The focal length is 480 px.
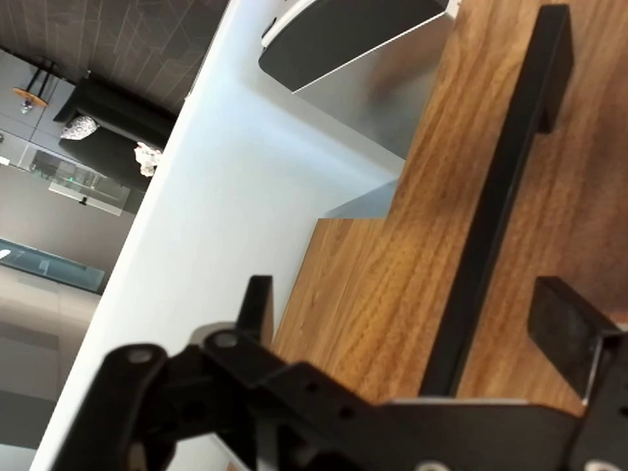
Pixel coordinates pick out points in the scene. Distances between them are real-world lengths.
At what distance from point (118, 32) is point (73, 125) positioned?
196.4 cm

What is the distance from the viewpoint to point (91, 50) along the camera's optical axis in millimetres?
4370

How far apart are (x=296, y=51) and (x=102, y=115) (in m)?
5.164

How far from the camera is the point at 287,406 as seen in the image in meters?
0.086

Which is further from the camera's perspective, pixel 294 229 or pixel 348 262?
pixel 294 229

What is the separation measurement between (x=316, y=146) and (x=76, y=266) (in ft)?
20.800

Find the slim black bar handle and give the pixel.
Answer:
[502, 197]

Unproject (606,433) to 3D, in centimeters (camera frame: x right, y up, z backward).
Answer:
(4.7, -3.2, -7.7)

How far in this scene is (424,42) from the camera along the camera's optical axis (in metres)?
0.561

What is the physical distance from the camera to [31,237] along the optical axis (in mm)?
6317

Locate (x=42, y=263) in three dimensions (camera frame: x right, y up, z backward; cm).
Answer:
(-359.3, -37.8, -632.7)

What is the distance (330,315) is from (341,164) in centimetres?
36.5

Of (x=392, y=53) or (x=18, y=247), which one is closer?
(x=392, y=53)

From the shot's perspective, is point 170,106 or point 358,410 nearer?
point 358,410

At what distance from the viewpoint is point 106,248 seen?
6.548m

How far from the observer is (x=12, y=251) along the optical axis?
20.489ft

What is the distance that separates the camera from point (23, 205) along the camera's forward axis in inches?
248.31

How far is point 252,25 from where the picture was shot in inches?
36.35
